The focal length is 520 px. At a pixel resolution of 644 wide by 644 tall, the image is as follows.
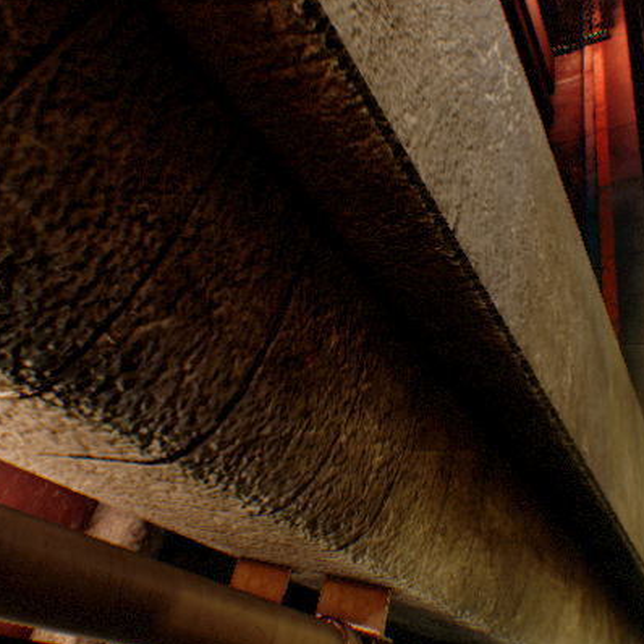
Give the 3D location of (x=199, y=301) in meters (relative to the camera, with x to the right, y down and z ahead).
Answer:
(-0.28, -0.06, 1.25)

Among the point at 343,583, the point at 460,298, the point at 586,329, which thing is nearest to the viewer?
the point at 460,298

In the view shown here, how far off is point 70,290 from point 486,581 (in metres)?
2.38

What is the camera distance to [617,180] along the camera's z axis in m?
10.5

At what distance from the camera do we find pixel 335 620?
2.21 metres

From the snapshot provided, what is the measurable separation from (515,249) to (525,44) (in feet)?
38.4

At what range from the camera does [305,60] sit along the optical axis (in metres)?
1.15

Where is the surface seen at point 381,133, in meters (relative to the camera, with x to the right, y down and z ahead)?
(0.15, -0.48, 1.26)

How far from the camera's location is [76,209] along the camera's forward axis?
1.03m

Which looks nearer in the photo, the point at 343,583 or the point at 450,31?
the point at 450,31

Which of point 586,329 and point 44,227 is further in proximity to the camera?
point 586,329

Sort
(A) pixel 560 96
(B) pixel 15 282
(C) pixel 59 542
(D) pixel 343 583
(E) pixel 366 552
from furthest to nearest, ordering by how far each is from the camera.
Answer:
(A) pixel 560 96
(D) pixel 343 583
(E) pixel 366 552
(C) pixel 59 542
(B) pixel 15 282

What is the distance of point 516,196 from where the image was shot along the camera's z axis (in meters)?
2.12

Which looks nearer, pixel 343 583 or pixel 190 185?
pixel 190 185

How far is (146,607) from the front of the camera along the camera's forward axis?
1473 millimetres

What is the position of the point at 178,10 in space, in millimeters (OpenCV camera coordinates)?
(-323, -713, 1140)

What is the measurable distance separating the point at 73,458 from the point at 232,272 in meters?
0.80

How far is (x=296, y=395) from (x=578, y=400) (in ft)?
6.14

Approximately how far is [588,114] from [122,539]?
13432 mm

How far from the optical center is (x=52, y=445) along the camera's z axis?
1568 mm

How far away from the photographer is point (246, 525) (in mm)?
1886

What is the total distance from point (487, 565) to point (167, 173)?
7.66 feet

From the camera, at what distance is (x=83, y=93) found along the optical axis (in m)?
1.02
